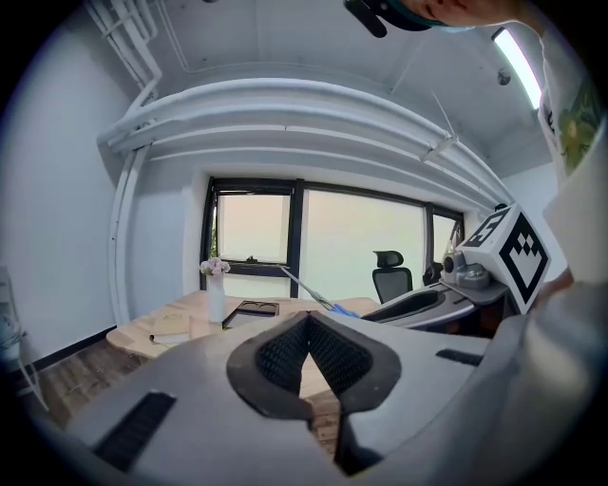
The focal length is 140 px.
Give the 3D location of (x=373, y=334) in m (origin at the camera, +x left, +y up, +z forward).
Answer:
(-0.035, -0.047, 0.062)

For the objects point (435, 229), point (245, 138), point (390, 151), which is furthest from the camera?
point (435, 229)

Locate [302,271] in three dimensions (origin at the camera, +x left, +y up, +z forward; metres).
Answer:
(0.035, -0.286, 1.409)

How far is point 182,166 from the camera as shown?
3.185 feet

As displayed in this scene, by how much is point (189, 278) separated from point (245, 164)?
43.21 inches

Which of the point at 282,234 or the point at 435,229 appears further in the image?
the point at 435,229

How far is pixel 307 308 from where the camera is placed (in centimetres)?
84.8

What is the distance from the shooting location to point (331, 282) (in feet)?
4.722

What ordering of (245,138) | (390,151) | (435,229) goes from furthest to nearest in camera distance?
(435,229), (390,151), (245,138)

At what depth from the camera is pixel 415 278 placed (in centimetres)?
158.2

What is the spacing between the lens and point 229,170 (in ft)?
3.770

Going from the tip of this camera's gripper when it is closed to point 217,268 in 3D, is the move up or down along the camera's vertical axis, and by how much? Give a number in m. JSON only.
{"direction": "down", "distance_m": 0.059}

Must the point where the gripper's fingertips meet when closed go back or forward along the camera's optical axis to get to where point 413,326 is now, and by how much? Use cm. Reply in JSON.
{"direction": "back", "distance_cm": 2.5}

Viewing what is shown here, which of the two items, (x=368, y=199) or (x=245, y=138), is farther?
(x=368, y=199)

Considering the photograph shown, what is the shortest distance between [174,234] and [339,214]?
5.131ft

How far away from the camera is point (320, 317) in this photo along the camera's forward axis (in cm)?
9.6

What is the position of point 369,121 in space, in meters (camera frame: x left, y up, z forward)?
(-0.456, 0.875, 0.808)

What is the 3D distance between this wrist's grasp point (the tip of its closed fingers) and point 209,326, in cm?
71.0

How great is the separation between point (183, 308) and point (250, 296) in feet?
2.413

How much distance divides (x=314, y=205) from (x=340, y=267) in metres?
0.696

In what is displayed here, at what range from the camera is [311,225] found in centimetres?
144.0

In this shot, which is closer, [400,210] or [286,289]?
[286,289]

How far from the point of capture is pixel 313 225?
1.443 m

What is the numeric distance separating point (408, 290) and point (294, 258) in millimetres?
1079

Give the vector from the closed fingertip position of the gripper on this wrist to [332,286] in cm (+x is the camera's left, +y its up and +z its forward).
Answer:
(-26.1, -40.3, 132.8)

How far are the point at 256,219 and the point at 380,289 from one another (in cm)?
134.7

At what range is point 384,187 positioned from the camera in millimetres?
1368
